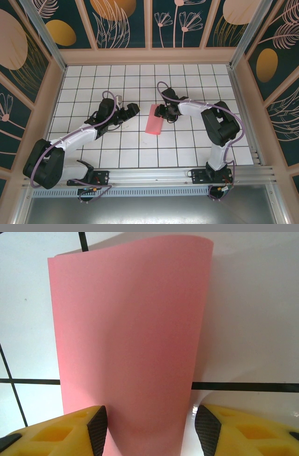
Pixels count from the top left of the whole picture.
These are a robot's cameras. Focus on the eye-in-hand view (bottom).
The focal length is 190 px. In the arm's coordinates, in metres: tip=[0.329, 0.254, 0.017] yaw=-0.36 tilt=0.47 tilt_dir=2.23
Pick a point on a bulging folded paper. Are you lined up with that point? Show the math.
Bulging folded paper: at (131, 325)
Spot straight below the gripper: (153, 414)
Error right in the image ≈ -0.010 m
Error up in the image ≈ 0.044 m
Image right, in the arm's axes = (cos(yaw), sin(yaw)) = (cos(-0.36), sin(-0.36)) = (0.936, -0.352)
Image up, in the arm's axes = (-sin(yaw), cos(yaw)) = (0.352, 0.936)
Move = error right · image right + error up · image up = -0.010 · (0.936, -0.352) + 0.044 · (0.352, 0.936) = (0.006, 0.045) m
Goal = tip + move = (0.329, 0.254) + (0.006, 0.045) = (0.335, 0.299) m
Distance to move = √(0.006² + 0.045²) = 0.045 m
Lined up (within 0.02 m)? 0.045 ≥ 0.02, so no
